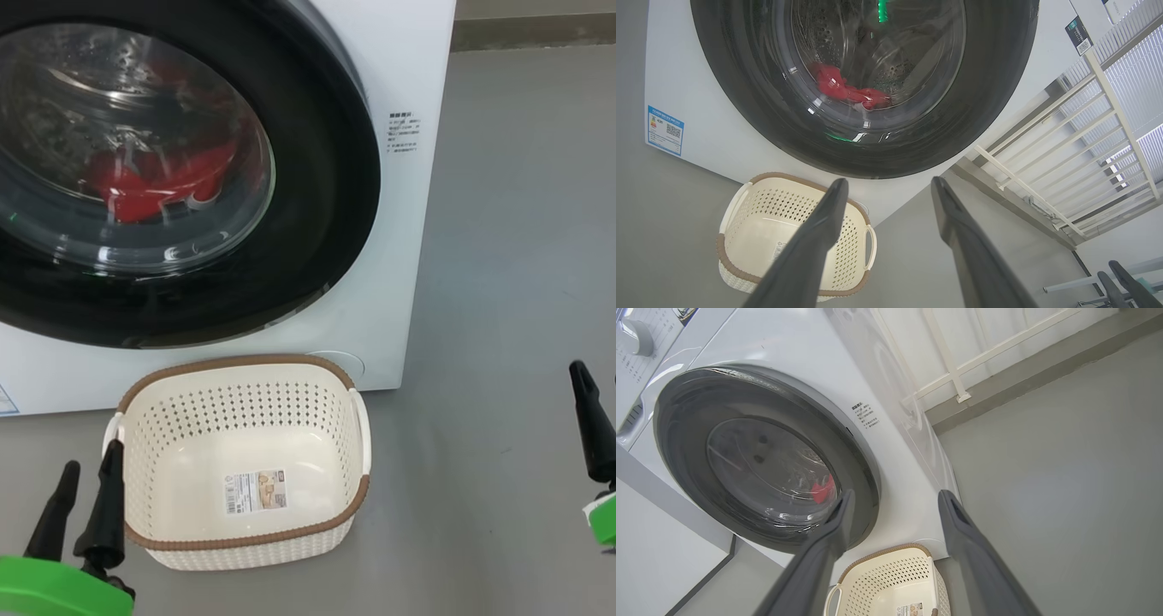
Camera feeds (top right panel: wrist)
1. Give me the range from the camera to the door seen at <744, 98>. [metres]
0.340 m
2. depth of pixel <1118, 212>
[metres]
1.990 m
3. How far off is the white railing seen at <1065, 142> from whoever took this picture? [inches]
61.0 in
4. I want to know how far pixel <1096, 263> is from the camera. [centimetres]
204.6 cm
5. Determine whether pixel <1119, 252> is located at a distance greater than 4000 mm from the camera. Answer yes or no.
No
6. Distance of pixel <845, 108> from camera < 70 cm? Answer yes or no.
Yes
